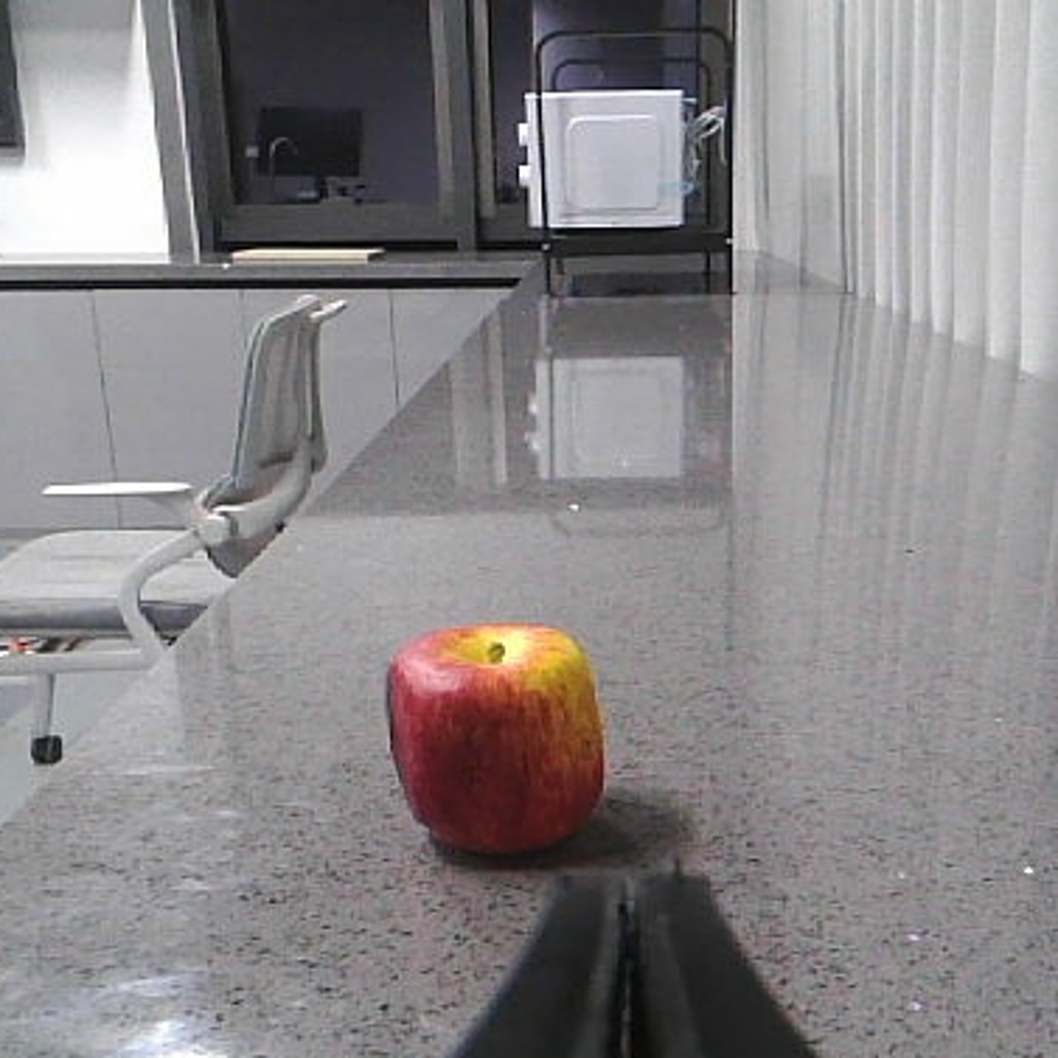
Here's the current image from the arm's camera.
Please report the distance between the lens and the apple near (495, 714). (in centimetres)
41.5cm.
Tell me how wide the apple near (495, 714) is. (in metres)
0.066m.
